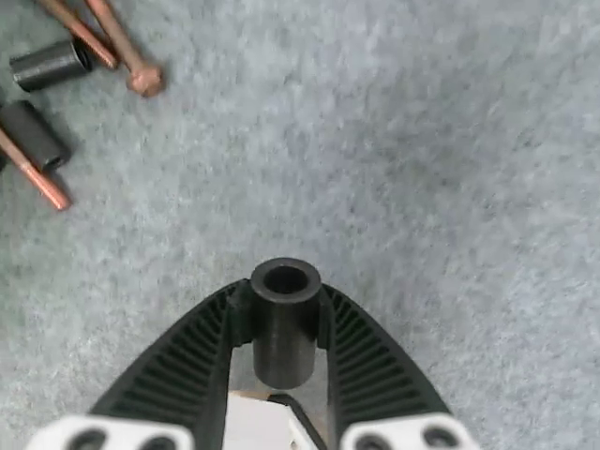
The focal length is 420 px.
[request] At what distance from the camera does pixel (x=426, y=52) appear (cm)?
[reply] 25 cm
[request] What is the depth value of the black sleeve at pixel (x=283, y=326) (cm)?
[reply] 12 cm
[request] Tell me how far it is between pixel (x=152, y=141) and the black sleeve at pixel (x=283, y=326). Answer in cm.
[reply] 16 cm
